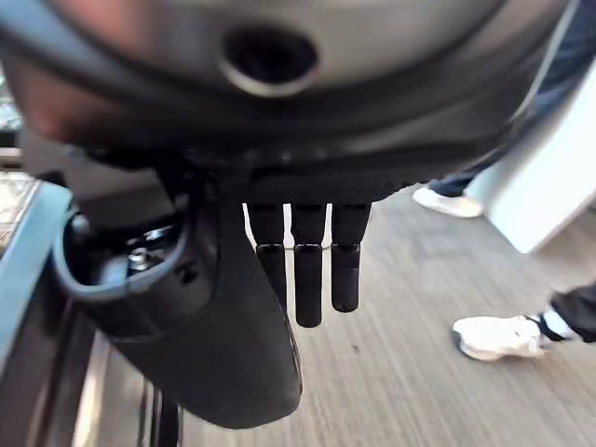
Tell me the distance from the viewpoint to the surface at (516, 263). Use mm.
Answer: about 1133 mm
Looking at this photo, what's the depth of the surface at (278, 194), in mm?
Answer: about 81 mm
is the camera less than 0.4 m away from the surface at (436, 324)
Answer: no
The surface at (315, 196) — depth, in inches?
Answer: about 3.4 in
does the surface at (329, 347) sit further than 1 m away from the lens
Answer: no
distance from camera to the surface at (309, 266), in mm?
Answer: about 150 mm
